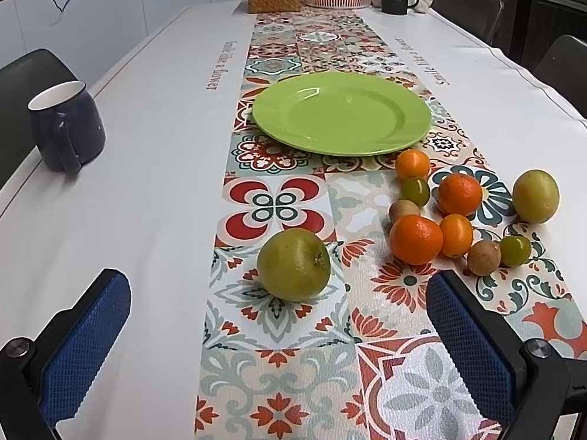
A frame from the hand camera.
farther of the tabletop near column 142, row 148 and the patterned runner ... the tabletop
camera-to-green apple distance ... 0.219 meters
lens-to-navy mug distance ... 0.352 meters
